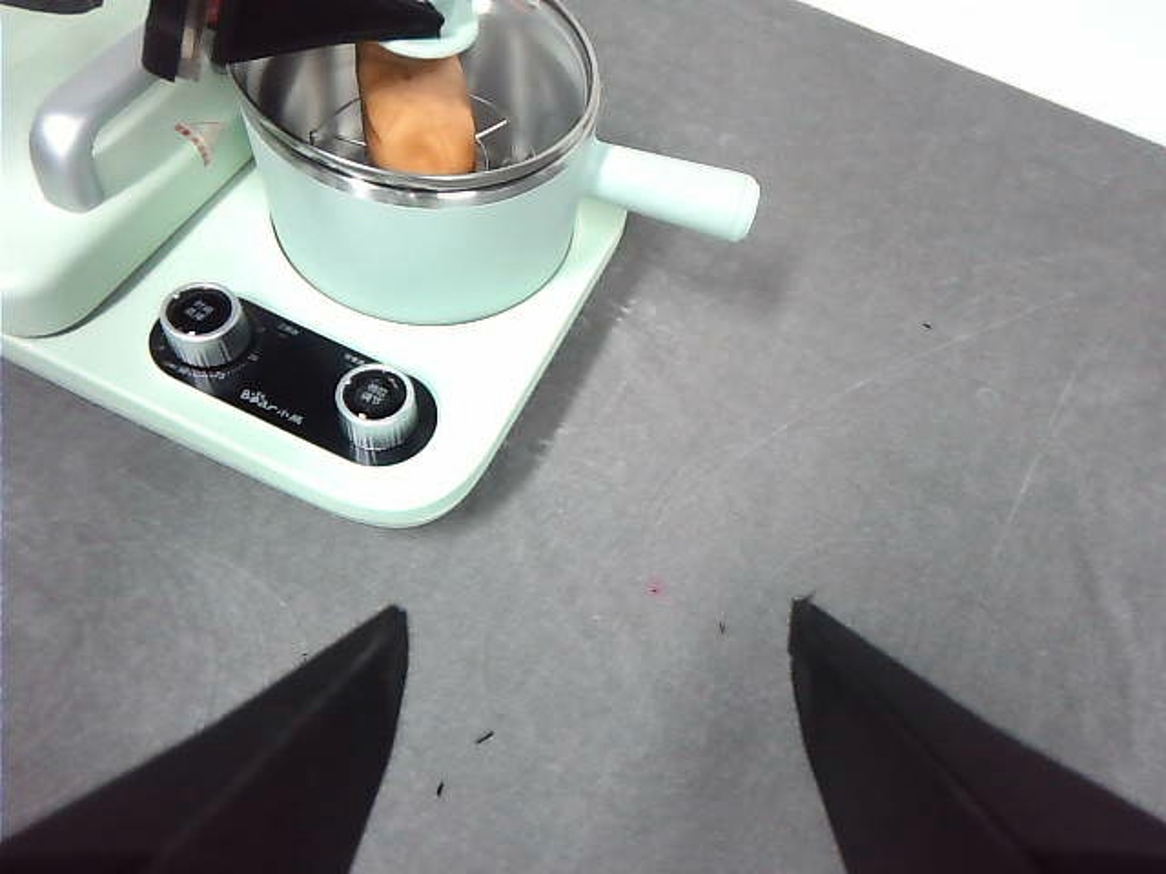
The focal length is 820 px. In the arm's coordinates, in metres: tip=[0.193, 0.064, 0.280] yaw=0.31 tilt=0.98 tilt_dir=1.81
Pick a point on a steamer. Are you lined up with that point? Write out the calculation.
Steamer: pixel (418, 237)
Spot straight below the gripper: (529, 866)
Gap right in the picture: about -0.064 m
Gap up in the picture: about 0.217 m
Picture right, in the arm's axes = (cos(yaw), sin(yaw)) = (cos(0.31), sin(0.31)) = (0.952, 0.305)
Picture up, in the arm's axes = (-sin(yaw), cos(yaw)) = (-0.305, 0.952)
Move = gap right * picture right + gap up * picture up = -0.064 * (0.952, 0.305) + 0.217 * (-0.305, 0.952) = (-0.127, 0.187) m
Goal = tip + move = (0.193, 0.064) + (-0.127, 0.187) = (0.066, 0.251) m
Length of the move = sqrt((-0.127)^2 + 0.187^2) = 0.226 m
Lined up (within 0.02 m)? 0.226 >= 0.02, so no
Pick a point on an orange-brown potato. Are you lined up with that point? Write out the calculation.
Orange-brown potato: pixel (416, 117)
Spot straight below the gripper: (529, 866)
Gap right in the picture: about -0.070 m
Gap up in the picture: about 0.270 m
Picture right, in the arm's axes = (cos(yaw), sin(yaw)) = (cos(0.31), sin(0.31)) = (0.952, 0.305)
Picture up, in the arm's axes = (-sin(yaw), cos(yaw)) = (-0.305, 0.952)
Move = gap right * picture right + gap up * picture up = -0.070 * (0.952, 0.305) + 0.270 * (-0.305, 0.952) = (-0.149, 0.236) m
Goal = tip + move = (0.193, 0.064) + (-0.149, 0.236) = (0.044, 0.300) m
Length of the move = sqrt((-0.149)^2 + 0.236^2) = 0.279 m
Lined up (within 0.02 m)? 0.279 >= 0.02, so no
